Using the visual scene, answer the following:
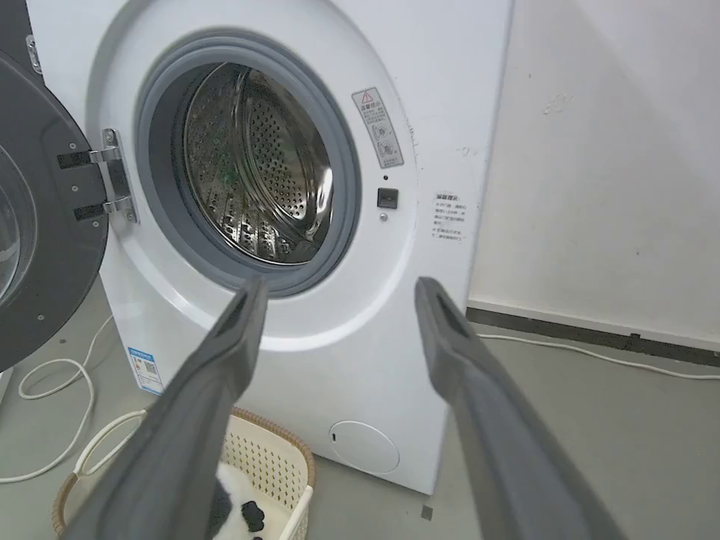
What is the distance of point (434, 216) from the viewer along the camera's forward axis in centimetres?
37.7

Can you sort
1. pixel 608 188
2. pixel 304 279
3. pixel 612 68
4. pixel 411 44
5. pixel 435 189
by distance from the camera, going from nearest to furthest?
1. pixel 411 44
2. pixel 435 189
3. pixel 304 279
4. pixel 612 68
5. pixel 608 188

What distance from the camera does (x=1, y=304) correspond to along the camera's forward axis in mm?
440

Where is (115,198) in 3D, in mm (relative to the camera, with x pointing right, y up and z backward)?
(-365, 107, -521)

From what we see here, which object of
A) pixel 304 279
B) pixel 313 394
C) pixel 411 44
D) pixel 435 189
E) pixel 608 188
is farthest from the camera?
pixel 608 188

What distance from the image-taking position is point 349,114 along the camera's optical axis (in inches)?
14.93

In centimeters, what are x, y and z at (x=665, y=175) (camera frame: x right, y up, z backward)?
(60.5, 18.8, -75.3)

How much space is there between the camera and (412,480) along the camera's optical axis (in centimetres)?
57.3

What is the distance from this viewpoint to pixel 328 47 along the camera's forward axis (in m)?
0.36

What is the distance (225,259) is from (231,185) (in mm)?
177

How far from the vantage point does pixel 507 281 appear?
3.116 ft

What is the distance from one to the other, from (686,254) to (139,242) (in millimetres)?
1068

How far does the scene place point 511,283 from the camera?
0.95 meters

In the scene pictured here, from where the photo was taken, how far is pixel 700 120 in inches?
27.40

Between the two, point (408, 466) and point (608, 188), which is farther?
point (608, 188)

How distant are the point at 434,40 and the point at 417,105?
0.171 ft

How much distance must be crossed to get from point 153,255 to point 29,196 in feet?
0.59

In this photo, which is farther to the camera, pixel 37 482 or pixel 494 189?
pixel 494 189

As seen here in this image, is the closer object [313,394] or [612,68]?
[313,394]

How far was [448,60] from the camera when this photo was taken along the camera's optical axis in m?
0.32

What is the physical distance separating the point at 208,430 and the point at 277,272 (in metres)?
0.46

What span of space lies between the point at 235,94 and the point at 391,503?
710 mm

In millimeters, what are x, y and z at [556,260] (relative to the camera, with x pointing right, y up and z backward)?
(455, 23, -889)
